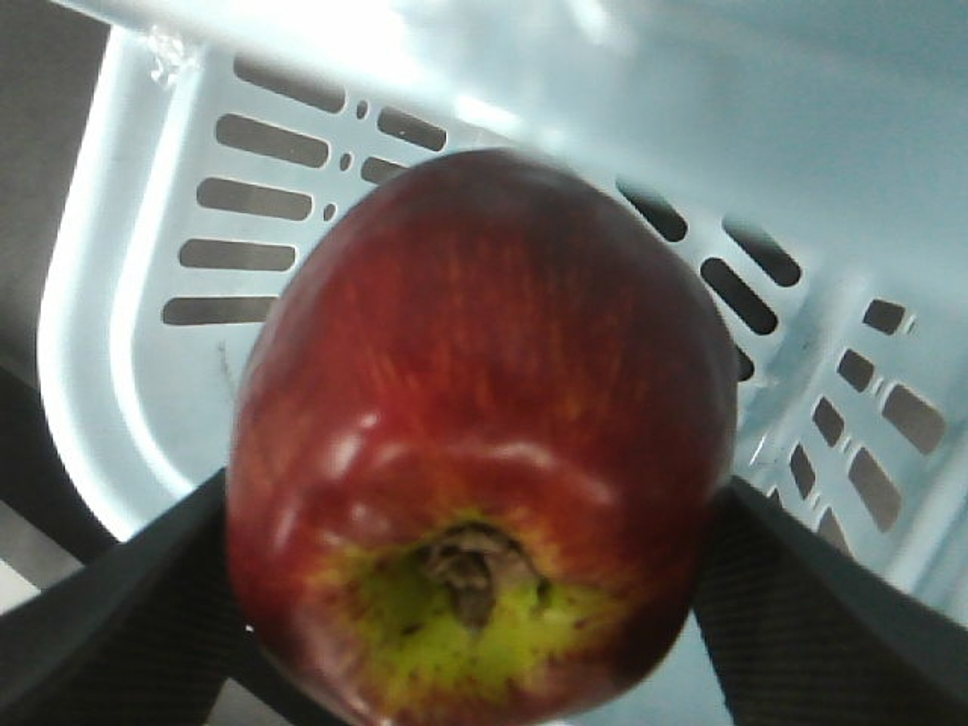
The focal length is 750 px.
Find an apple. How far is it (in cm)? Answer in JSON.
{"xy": [486, 416], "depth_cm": 8.4}
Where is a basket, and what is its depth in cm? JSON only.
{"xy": [220, 162], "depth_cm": 18.5}
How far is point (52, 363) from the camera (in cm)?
18.3
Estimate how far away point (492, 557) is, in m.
0.09
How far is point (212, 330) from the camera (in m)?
0.20
